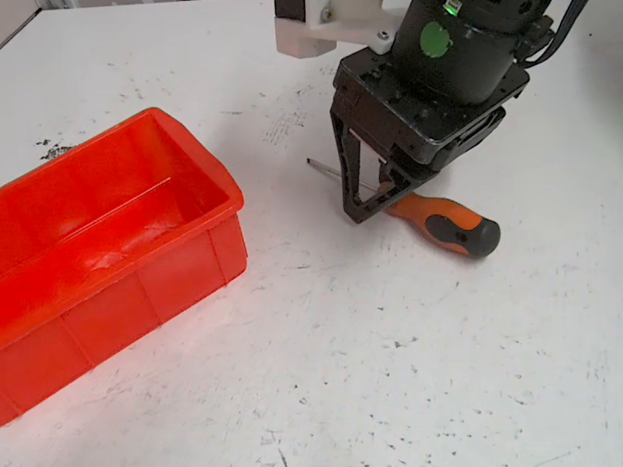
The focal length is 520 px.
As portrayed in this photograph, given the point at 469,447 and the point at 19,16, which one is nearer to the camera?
the point at 469,447

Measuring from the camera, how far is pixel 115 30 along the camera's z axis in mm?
619

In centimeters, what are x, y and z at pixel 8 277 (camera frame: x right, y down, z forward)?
(-21.0, 2.9, 34.3)

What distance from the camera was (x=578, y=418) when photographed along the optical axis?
25.2 cm

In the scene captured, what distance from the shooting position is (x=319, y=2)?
0.28 m

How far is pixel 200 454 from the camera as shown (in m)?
0.26

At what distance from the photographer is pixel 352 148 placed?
30.0 centimetres

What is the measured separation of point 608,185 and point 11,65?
612 mm

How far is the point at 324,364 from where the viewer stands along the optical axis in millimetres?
285

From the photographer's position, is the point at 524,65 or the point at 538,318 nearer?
the point at 524,65

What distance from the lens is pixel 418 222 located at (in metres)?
0.34

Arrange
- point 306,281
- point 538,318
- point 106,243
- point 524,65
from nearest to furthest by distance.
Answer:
point 524,65 → point 538,318 → point 306,281 → point 106,243

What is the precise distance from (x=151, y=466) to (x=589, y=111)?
14.54 inches

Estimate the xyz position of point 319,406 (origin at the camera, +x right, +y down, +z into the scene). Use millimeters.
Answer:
(3, 85, 268)

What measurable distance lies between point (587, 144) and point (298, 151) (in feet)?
0.66

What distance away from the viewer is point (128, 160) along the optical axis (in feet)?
1.21

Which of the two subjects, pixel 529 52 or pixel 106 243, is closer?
pixel 529 52

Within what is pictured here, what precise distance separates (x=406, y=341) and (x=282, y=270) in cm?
9.1

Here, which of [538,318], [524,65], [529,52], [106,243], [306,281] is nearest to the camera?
[529,52]

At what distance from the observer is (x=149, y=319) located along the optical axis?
0.30 metres

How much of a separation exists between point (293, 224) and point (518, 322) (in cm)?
15.1

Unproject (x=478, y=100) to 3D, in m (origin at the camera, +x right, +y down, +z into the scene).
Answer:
(0.076, -0.057, 0.258)

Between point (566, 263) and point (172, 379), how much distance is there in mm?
233
